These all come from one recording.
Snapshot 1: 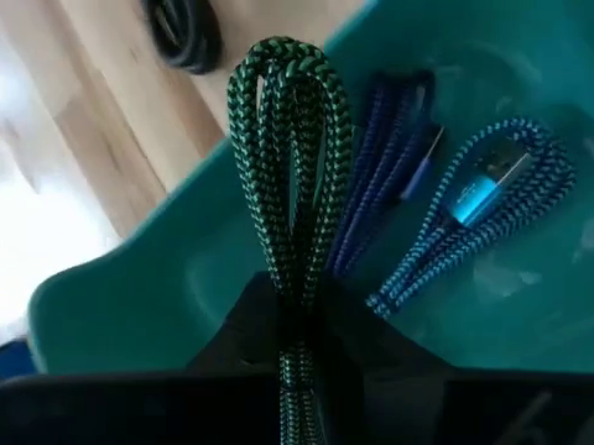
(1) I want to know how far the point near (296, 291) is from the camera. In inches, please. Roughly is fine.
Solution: That's 4 inches.
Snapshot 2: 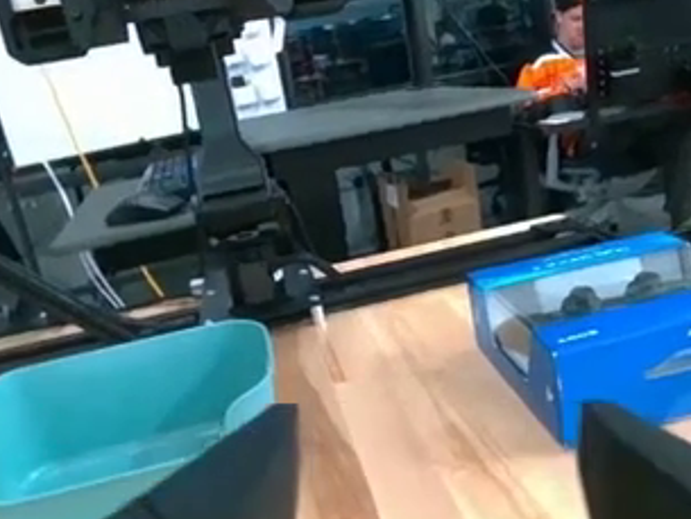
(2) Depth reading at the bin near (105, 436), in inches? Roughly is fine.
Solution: It's 21 inches away.
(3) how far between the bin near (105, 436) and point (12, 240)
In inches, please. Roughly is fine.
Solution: About 132 inches.
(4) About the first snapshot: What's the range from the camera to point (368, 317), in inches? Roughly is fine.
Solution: Somewhere near 3 inches.
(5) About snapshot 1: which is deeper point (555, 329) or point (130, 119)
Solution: It would be point (130, 119).
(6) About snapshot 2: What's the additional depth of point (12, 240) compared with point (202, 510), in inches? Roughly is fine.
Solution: Around 138 inches deeper.
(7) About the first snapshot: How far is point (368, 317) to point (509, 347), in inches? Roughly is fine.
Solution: It's about 4 inches.
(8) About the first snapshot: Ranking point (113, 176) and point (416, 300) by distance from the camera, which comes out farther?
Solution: Looks like point (113, 176).
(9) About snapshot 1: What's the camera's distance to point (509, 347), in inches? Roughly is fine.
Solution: The camera is 6 inches from point (509, 347).
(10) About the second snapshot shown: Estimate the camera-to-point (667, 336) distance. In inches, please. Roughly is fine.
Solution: 17 inches, roughly.
